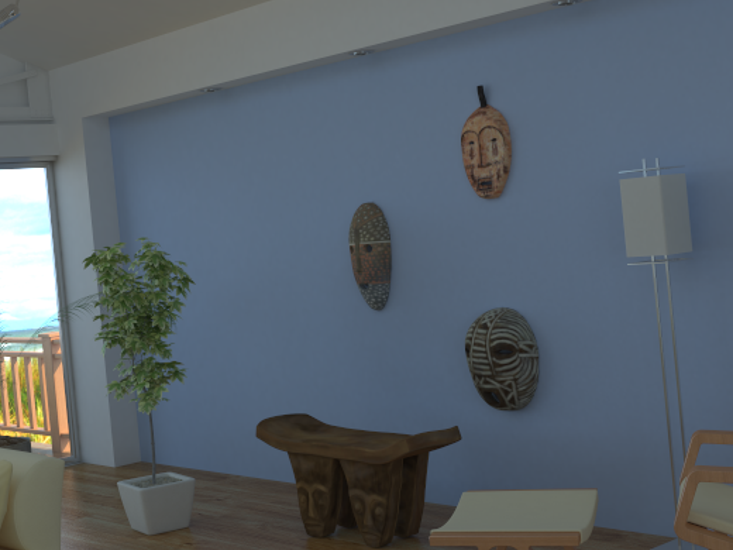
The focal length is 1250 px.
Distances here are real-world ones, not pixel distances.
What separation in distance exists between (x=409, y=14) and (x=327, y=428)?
1935mm

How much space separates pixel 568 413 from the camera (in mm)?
5506

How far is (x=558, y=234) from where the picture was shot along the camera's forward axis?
545 cm

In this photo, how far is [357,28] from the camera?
590 cm

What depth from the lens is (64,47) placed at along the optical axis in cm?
744

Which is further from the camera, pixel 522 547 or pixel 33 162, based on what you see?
pixel 33 162

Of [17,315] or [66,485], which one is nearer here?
[66,485]

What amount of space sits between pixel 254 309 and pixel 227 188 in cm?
71

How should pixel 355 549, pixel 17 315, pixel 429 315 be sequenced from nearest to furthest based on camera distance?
pixel 355 549
pixel 429 315
pixel 17 315

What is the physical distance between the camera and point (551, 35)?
537cm

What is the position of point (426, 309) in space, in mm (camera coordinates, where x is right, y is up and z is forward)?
(282, -164, 6034)

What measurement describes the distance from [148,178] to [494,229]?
2692 mm

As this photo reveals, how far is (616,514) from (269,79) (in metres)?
2.88

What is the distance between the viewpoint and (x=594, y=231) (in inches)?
210

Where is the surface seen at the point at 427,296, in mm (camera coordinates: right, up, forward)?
(288, -103, 6019)

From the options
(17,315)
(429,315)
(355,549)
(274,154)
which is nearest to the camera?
(355,549)

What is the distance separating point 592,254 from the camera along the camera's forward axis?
210 inches

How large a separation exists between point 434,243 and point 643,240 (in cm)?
131

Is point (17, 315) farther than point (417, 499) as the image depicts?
Yes

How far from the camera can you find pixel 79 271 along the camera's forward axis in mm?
7852

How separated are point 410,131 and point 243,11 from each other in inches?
47.2

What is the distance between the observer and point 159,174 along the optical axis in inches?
294

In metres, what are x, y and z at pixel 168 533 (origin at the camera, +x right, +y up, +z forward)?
(-0.94, -1.22, 5.90)
